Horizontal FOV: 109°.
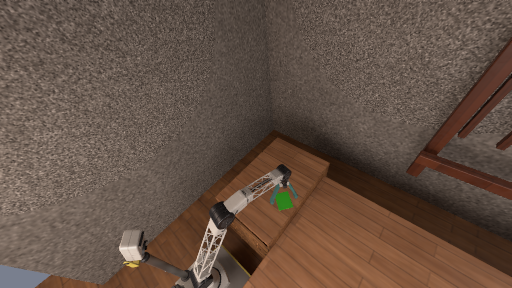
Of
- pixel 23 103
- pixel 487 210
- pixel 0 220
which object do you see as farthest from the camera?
pixel 487 210

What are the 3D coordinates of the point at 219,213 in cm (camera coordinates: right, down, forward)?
(-21.6, 41.1, 109.3)

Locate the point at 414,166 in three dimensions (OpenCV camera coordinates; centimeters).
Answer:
(160.7, 22.8, 187.6)

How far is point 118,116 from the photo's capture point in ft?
5.038

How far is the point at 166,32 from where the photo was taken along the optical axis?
154.1 centimetres

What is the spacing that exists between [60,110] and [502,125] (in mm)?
3302

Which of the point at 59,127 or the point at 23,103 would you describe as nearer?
the point at 23,103

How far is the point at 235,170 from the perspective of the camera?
119.40 inches

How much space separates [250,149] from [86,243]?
2309 millimetres

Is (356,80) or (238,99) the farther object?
(238,99)

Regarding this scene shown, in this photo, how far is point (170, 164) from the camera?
6.983 ft

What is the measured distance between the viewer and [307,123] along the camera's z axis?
289.7 cm

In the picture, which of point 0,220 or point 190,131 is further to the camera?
point 190,131

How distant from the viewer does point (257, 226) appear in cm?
154.5

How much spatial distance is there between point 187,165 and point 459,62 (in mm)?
2740

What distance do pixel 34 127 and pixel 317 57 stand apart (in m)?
2.517

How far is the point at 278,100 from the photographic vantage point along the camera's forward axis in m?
3.020

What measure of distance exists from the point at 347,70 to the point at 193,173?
7.313 feet

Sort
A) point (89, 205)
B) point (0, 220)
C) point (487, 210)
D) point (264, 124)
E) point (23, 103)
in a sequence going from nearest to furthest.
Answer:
point (23, 103) → point (0, 220) → point (89, 205) → point (487, 210) → point (264, 124)

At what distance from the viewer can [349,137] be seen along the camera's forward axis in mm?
2525

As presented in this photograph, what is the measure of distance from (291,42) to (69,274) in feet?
11.079

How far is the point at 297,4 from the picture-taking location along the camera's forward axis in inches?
76.50

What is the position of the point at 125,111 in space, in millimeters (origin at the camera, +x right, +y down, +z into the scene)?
(-1099, -274, 1559)
